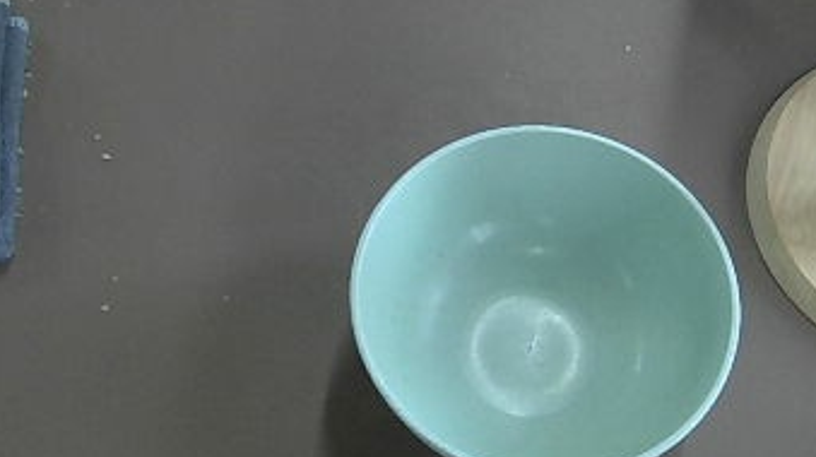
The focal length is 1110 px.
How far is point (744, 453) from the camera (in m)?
0.423
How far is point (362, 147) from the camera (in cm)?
46.4
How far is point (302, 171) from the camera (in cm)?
45.9
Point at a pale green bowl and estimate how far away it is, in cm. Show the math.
Position in the image: (547, 306)
Endpoints: (409, 170), (678, 438)
Size in the image = √((678 − 409)² + (438 − 170)²) = 380 px
True size ≈ 13.2 cm
Depth = focal length × true size / size in the image = 1110 × 13.2 / 380 = 38.6 cm
